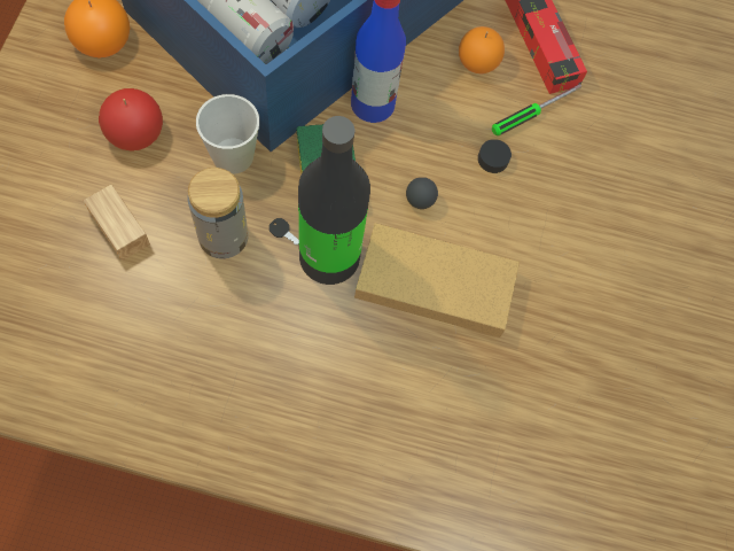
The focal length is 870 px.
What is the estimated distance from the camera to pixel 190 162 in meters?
1.118

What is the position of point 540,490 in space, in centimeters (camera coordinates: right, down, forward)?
(19.9, 24.6, 99.3)

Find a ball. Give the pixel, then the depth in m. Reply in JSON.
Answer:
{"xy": [421, 193], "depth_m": 1.080}

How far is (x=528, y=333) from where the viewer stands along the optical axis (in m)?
1.063

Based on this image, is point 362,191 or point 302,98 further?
point 302,98

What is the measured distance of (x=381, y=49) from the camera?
3.341 ft

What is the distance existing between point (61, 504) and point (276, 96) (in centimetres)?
113.2

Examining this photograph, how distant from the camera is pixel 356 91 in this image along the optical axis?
3.655 feet

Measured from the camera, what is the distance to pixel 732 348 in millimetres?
1074

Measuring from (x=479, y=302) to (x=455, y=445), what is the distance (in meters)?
0.172

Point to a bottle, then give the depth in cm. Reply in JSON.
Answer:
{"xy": [333, 207], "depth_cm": 88.4}

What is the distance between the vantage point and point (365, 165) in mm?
1133

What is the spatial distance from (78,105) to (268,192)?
28.0cm

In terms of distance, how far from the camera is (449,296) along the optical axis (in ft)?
3.411

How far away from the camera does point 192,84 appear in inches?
45.70

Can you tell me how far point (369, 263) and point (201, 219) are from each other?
210mm

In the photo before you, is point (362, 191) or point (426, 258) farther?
point (426, 258)

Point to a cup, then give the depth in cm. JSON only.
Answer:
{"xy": [228, 130], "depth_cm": 111.5}

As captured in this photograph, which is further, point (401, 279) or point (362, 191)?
point (401, 279)

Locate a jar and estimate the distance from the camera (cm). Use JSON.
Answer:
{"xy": [218, 212], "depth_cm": 95.3}

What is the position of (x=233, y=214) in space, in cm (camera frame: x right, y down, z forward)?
(-15.0, -6.9, 97.1)
